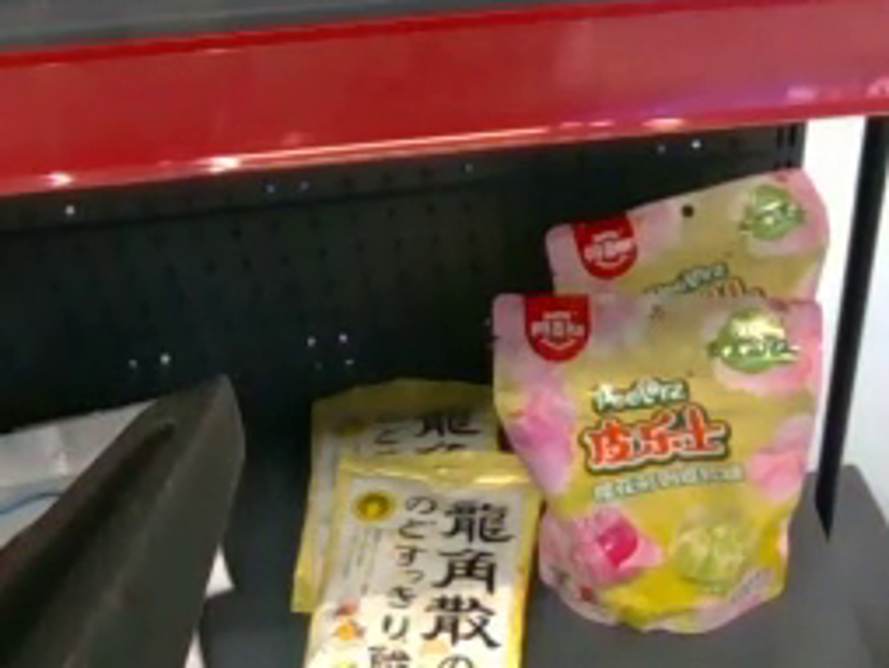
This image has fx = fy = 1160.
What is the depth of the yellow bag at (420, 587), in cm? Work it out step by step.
Actual size ≈ 12.3 cm
Edges: (326, 578), (528, 599)
Size in pixels = sqrt((528 - 326)^2 + (599 - 578)^2) = 203 px
Distance from the camera = focal length * actual size / size in pixels = 1160 * 12.3 / 203 = 70.3 cm
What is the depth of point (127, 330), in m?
0.792
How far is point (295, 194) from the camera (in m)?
0.740
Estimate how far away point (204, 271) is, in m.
0.771
